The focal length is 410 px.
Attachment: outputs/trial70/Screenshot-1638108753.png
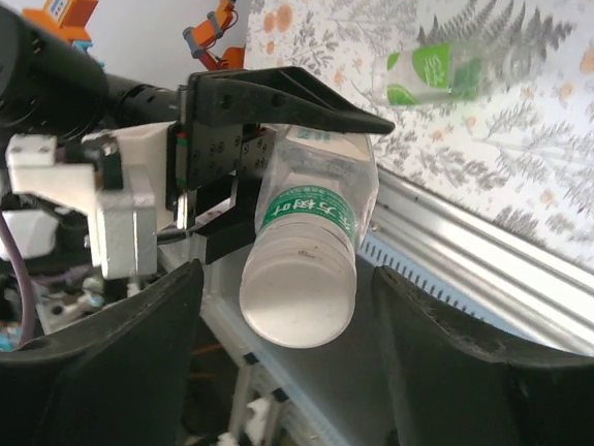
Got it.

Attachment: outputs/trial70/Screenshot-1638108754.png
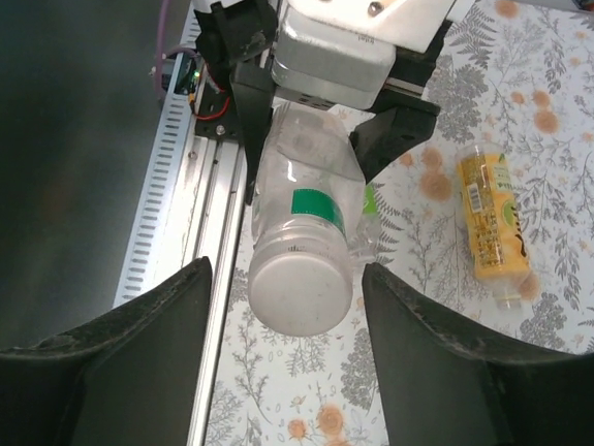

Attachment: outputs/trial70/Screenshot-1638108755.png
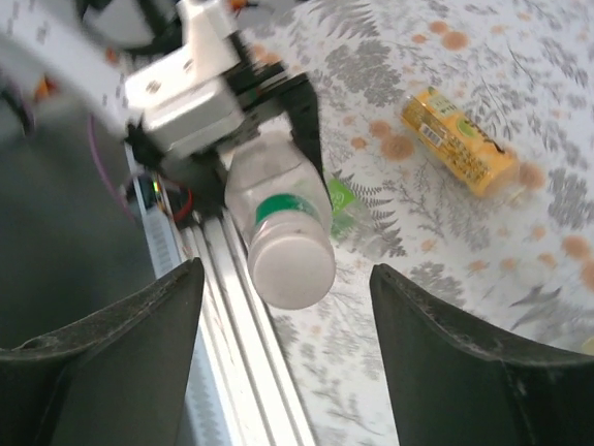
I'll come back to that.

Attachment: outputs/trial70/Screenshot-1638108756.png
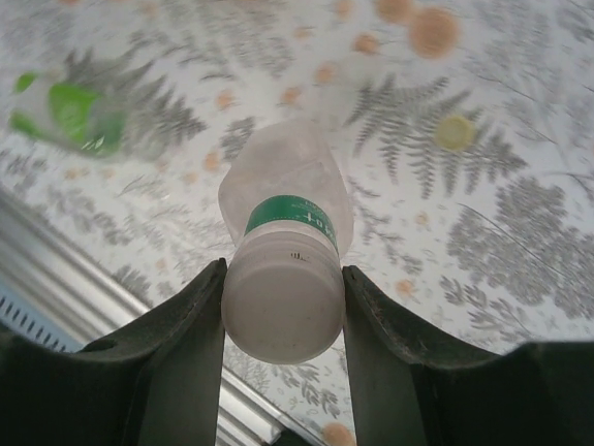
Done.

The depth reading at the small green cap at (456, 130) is 0.352 m.
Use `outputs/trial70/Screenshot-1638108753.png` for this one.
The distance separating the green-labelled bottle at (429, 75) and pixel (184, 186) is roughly 0.288 m.
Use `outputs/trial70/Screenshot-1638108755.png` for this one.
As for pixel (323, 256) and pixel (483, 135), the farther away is pixel (483, 135).
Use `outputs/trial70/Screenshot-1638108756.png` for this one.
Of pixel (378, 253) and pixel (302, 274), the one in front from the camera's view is pixel (302, 274).
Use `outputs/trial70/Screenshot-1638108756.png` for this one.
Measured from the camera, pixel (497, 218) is 0.360 m away.
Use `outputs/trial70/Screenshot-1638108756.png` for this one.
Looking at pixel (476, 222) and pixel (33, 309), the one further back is pixel (33, 309).
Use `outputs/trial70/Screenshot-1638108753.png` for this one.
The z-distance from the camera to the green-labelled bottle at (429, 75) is 0.393 m.
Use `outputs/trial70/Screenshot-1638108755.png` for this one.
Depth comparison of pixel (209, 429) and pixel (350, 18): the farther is pixel (350, 18).
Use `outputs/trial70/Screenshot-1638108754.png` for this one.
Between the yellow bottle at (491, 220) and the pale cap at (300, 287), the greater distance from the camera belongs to the yellow bottle.
